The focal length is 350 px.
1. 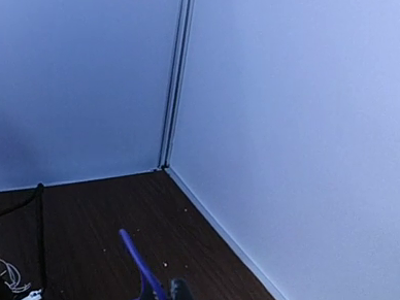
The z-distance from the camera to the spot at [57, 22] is 76.7 centimeters.
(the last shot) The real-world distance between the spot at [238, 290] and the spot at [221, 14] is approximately 65.4 centimeters.
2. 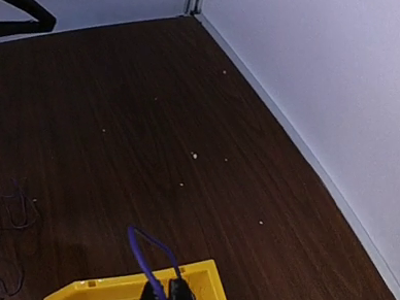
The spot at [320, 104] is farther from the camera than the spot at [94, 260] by 15.7 centimeters.
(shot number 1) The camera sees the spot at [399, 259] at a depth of 50.8 centimeters.
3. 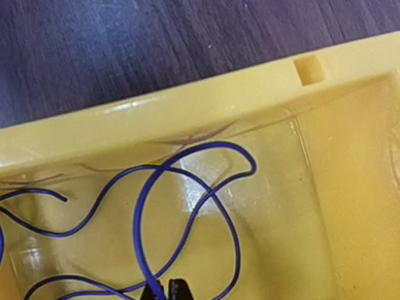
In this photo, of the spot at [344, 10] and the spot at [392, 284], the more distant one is the spot at [344, 10].
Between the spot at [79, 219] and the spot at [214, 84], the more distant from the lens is the spot at [79, 219].
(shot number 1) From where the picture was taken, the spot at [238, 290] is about 73.8 centimeters away.
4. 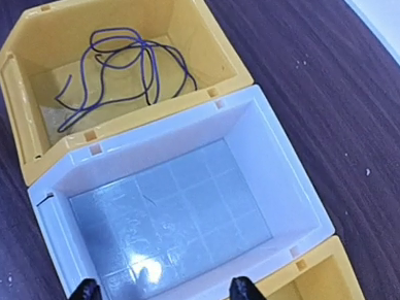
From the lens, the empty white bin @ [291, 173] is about 23.7 centimeters away.
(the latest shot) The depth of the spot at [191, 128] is 23.7 centimeters.
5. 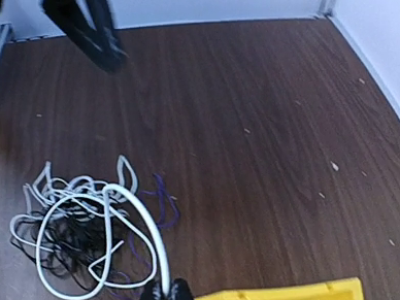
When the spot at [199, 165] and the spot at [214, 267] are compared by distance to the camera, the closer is the spot at [214, 267].
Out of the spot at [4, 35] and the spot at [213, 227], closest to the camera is the spot at [213, 227].
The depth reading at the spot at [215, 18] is 68.4 centimeters.
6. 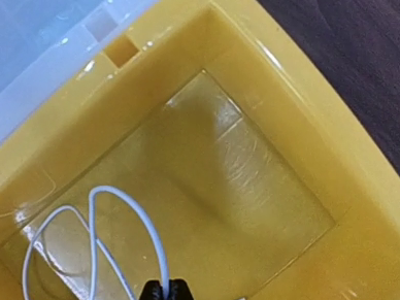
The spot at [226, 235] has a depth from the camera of 16.2 centimeters.
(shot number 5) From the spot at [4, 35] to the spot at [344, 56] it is 68.7 centimeters.
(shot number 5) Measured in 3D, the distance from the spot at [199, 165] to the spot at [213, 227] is 9.1 centimeters.
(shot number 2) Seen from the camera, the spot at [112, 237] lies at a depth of 41.9 centimeters.
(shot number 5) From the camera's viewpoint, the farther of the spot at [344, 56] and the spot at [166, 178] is the spot at [344, 56].
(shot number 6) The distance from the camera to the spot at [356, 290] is 10.9 centimeters.
